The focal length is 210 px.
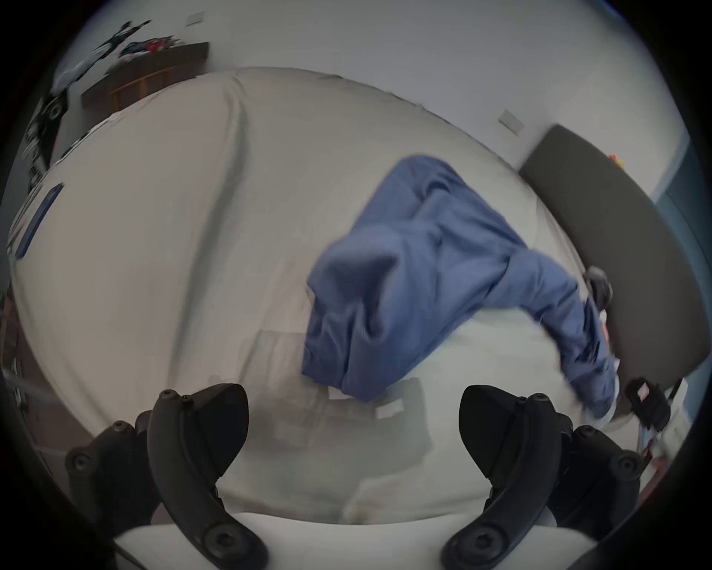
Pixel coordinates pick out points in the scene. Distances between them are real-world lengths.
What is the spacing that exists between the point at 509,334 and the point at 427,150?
40.9 centimetres

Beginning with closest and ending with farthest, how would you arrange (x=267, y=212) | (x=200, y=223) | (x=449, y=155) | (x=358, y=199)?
(x=200, y=223) → (x=267, y=212) → (x=358, y=199) → (x=449, y=155)

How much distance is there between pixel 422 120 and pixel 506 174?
417 millimetres

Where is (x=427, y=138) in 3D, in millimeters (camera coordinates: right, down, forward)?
(188, -392, 453)

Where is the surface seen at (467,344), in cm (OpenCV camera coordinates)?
(9.4, 4.9, 15.9)

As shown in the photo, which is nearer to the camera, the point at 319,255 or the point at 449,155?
the point at 319,255

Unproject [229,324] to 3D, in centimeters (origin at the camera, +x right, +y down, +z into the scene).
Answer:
(-7.4, 2.3, 10.8)

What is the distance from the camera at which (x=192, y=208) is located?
0.13 meters

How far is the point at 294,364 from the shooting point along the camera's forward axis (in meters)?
0.11

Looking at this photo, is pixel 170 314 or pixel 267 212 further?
pixel 267 212

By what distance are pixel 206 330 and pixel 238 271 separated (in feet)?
0.14

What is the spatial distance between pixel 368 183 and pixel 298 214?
10.2 centimetres

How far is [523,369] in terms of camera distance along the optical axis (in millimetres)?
164

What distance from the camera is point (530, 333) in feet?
0.63

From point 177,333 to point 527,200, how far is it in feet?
3.07

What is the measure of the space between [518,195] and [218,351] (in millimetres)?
840

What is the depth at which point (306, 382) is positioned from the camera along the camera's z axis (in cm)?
11.3

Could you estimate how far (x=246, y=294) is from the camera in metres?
0.12

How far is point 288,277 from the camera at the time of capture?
13.4cm

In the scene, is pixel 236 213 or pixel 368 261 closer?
pixel 368 261

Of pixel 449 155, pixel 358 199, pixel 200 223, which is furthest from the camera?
pixel 449 155

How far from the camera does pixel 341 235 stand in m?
0.17

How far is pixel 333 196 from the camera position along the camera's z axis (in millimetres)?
189
